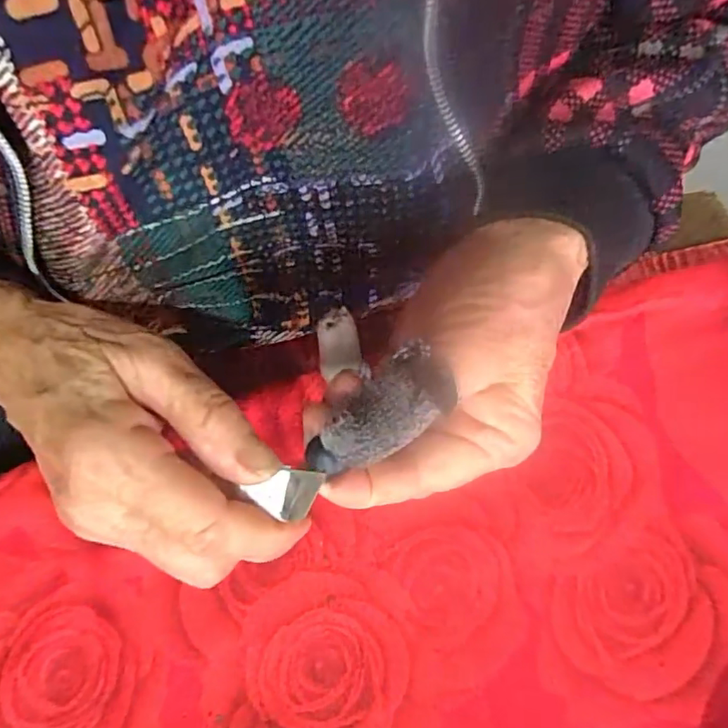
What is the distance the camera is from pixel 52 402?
16.5cm

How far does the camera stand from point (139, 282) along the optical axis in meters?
0.228

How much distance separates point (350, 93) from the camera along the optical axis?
0.189 meters

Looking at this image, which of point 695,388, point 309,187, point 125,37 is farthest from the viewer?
point 695,388

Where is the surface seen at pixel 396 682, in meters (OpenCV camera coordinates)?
(0.014, 0.142, 0.231)

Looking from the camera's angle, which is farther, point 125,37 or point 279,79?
point 279,79

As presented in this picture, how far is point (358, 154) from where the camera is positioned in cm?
20.8

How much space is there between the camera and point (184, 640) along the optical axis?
22.8cm

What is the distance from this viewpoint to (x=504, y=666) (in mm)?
237

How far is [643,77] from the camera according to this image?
231 mm

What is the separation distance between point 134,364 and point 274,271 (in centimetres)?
9.9

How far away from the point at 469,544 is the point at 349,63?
0.197 meters

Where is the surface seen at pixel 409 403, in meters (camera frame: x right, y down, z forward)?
(0.014, 0.013, 0.179)

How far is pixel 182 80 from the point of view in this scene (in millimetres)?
173

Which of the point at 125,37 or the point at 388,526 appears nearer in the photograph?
the point at 125,37

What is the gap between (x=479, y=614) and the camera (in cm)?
24.4

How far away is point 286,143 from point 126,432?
0.116 metres

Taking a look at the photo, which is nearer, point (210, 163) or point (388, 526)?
point (210, 163)

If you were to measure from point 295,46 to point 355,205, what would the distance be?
62 mm

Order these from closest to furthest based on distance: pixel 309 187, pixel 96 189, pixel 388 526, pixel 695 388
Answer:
pixel 96 189
pixel 309 187
pixel 388 526
pixel 695 388

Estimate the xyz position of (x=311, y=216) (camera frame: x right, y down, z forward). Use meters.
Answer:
(-0.023, -0.059, 0.231)

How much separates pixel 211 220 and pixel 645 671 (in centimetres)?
27.0

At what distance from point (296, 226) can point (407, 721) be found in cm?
21.9
